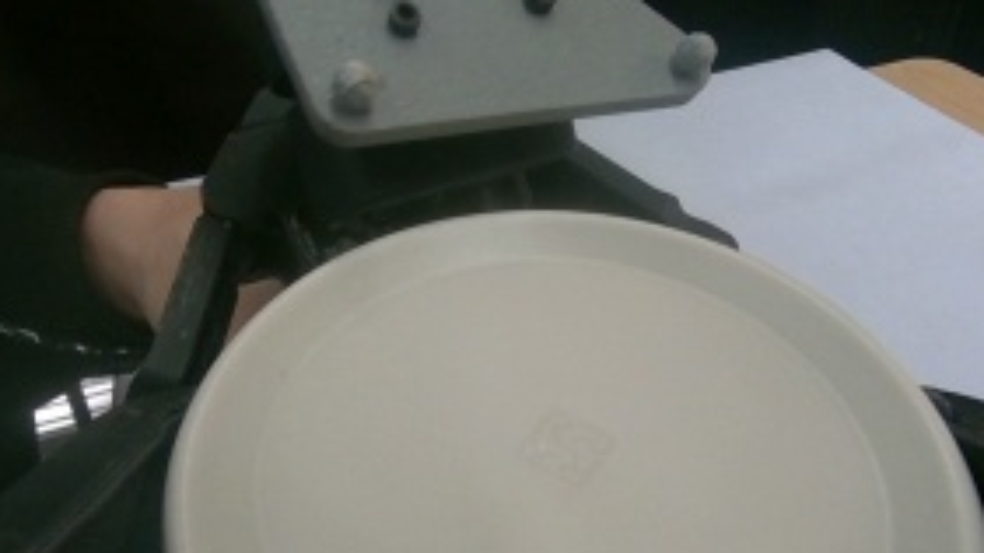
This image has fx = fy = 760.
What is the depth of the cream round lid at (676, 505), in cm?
7.2
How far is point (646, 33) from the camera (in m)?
0.117
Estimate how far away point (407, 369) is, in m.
0.082
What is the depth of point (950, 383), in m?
0.312
